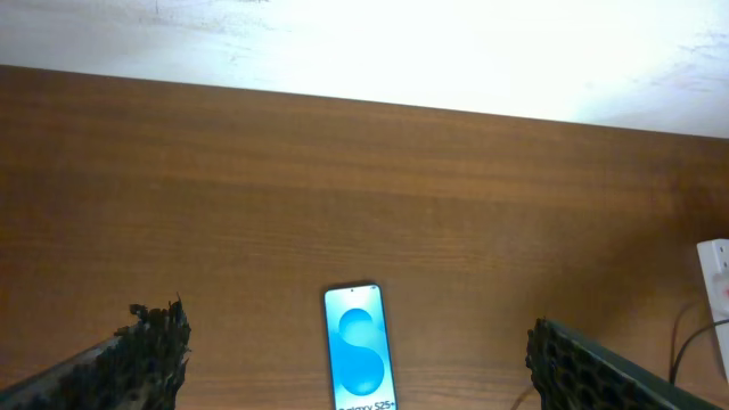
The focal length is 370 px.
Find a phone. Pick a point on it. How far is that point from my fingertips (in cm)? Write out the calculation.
Where the fingertips would meet: pixel (361, 336), depth ≈ 9.5 cm
Phone: pixel (362, 380), depth ≈ 44.8 cm
Forward = object depth - fingertip depth = 44.8 - 9.5 = 35.3 cm
Right of the fingertips ≈ -0.2 cm
Down from the fingertips ≈ 17.9 cm
Total distance = sqrt(forward^2 + right^2 + down^2) = sqrt(35.3^2 + (-0.2)^2 + 17.9^2) = 39.6 cm
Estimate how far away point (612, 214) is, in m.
0.57
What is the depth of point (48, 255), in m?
0.45
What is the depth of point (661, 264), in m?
0.56
